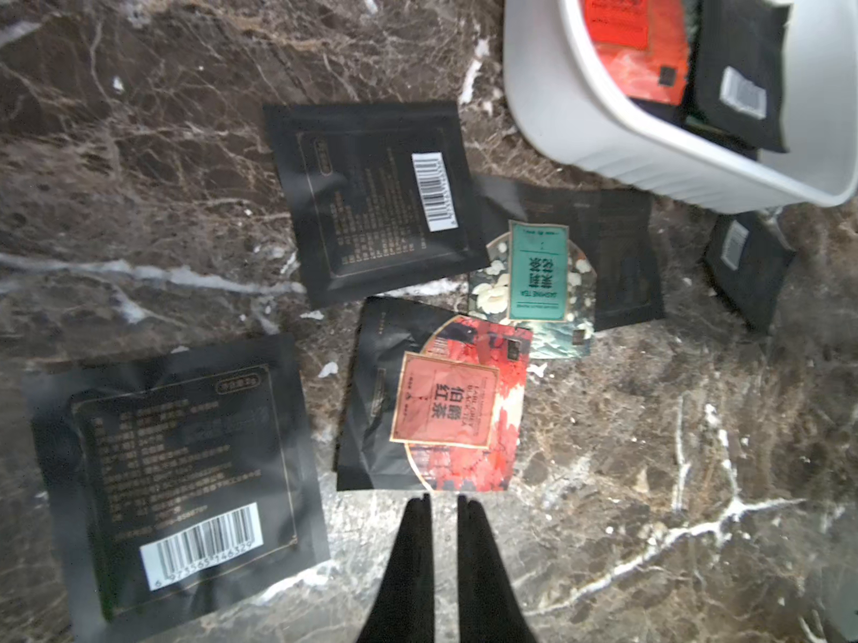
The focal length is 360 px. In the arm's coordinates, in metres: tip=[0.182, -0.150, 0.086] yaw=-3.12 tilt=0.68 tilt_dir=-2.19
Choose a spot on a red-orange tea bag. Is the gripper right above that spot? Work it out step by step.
Red-orange tea bag: at (451, 407)
Where the gripper would land: (386, 444)
Offset right in the picture ≈ 0.030 m
Offset up in the picture ≈ 0.013 m
Picture right, in the arm's axes = (cos(yaw), sin(yaw)) = (cos(-3.12), sin(-3.12)) = (-1.000, -0.022)
Picture up, in the arm's axes = (-sin(yaw), cos(yaw)) = (0.022, -1.000)
Move = offset right * picture right + offset up * picture up = 0.030 * (-1.000, -0.022) + 0.013 * (0.022, -1.000) = (-0.030, -0.014) m
Target = tip + move = (0.182, -0.150) + (-0.030, -0.014) = (0.152, -0.164) m
Distance to move = sqrt((-0.030)^2 + (-0.014)^2) = 0.033 m
Lined up (within 0.02 m)? 0.033 >= 0.02, so no
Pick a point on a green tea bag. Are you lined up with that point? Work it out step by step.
Green tea bag: at (537, 273)
Where the gripper would land: (386, 444)
Offset right in the picture ≈ 0.080 m
Offset up in the picture ≈ 0.076 m
Picture right, in the arm's axes = (cos(yaw), sin(yaw)) = (cos(-3.12), sin(-3.12)) = (-1.000, -0.022)
Picture up, in the arm's axes = (-sin(yaw), cos(yaw)) = (0.022, -1.000)
Move = offset right * picture right + offset up * picture up = 0.080 * (-1.000, -0.022) + 0.076 * (0.022, -1.000) = (-0.078, -0.078) m
Target = tip + move = (0.182, -0.150) + (-0.078, -0.078) = (0.104, -0.228) m
Distance to move = sqrt((-0.078)^2 + (-0.078)^2) = 0.110 m
Lined up (within 0.02 m)? 0.110 >= 0.02, so no
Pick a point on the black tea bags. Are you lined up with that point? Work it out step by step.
Black tea bags: at (371, 200)
Where the gripper would land: (386, 444)
Offset right in the picture ≈ -0.008 m
Offset up in the picture ≈ 0.101 m
Picture right, in the arm's axes = (cos(yaw), sin(yaw)) = (cos(-3.12), sin(-3.12)) = (-1.000, -0.022)
Picture up, in the arm's axes = (-sin(yaw), cos(yaw)) = (0.022, -1.000)
Move = offset right * picture right + offset up * picture up = -0.008 * (-1.000, -0.022) + 0.101 * (0.022, -1.000) = (0.010, -0.101) m
Target = tip + move = (0.182, -0.150) + (0.010, -0.101) = (0.192, -0.251) m
Distance to move = sqrt(0.010^2 + (-0.101)^2) = 0.101 m
Lined up (within 0.02 m)? 0.101 >= 0.02, so no
